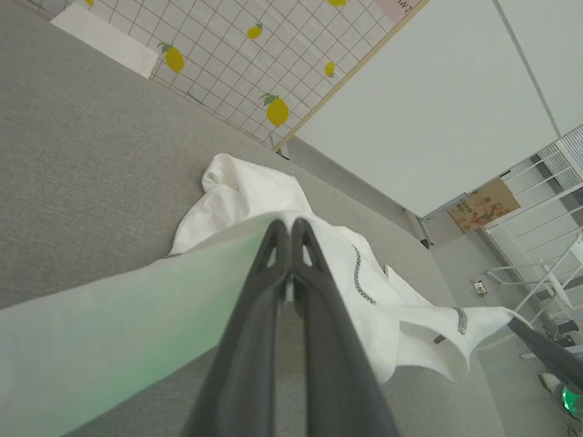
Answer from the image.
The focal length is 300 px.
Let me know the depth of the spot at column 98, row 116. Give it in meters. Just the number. 0.274
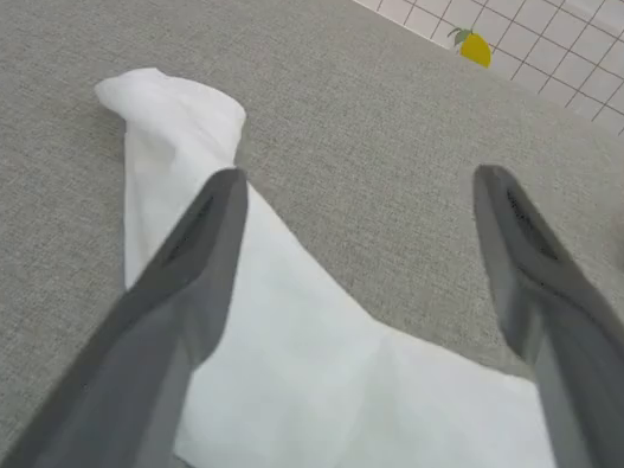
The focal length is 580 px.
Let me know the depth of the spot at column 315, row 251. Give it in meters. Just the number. 0.226
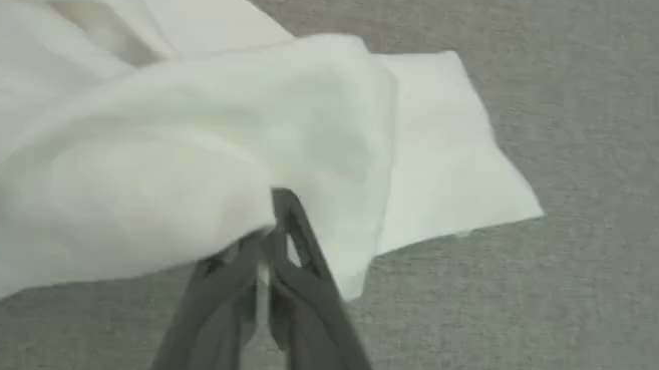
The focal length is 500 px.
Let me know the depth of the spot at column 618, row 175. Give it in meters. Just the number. 0.219
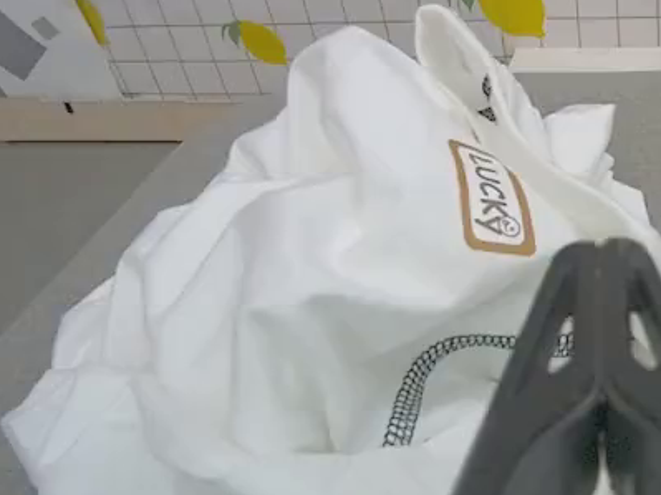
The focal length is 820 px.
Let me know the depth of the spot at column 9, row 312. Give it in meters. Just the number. 1.071
